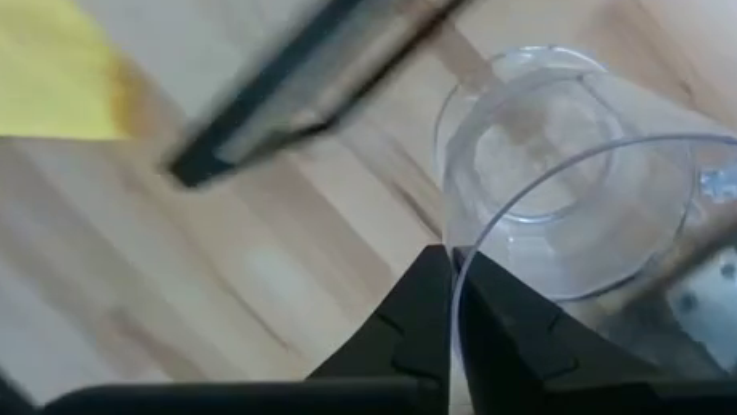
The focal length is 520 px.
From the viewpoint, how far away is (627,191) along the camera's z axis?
0.510 ft

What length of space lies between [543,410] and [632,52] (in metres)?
0.28

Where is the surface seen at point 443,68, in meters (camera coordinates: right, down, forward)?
(0.045, -0.083, 0.306)

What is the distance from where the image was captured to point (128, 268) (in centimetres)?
37.3

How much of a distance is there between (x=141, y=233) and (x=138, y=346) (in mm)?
85

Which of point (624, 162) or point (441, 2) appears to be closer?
point (624, 162)

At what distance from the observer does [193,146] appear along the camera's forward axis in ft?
0.49

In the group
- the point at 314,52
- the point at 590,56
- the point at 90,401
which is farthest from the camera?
the point at 590,56

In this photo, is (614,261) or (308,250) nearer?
(614,261)

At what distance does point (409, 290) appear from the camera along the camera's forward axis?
8.3 centimetres

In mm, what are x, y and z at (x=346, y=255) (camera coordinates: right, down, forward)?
(-13, 31, 345)

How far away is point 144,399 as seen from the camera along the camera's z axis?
0.04m

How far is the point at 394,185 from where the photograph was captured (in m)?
0.33

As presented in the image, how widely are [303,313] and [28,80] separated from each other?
0.23 m

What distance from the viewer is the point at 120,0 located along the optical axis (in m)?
0.18

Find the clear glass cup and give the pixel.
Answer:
(593, 197)

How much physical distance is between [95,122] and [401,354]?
333mm

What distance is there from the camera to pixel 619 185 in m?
0.16
